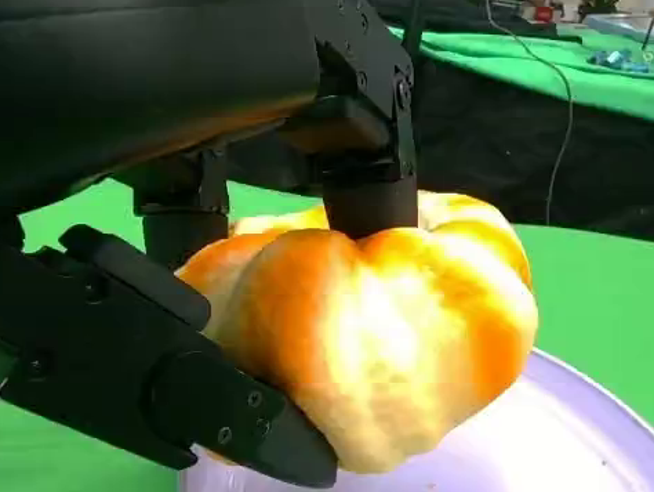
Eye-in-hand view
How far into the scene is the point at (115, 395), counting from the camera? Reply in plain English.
Maybe 85 mm.
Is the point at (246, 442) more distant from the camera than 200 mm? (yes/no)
No.
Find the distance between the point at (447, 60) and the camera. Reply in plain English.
Somewhere near 728 mm.
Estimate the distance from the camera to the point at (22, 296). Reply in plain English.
Approximately 76 mm.
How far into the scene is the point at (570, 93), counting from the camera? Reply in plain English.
It's roughly 714 mm from the lens.
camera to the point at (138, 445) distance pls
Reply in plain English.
I'd say 88 mm.
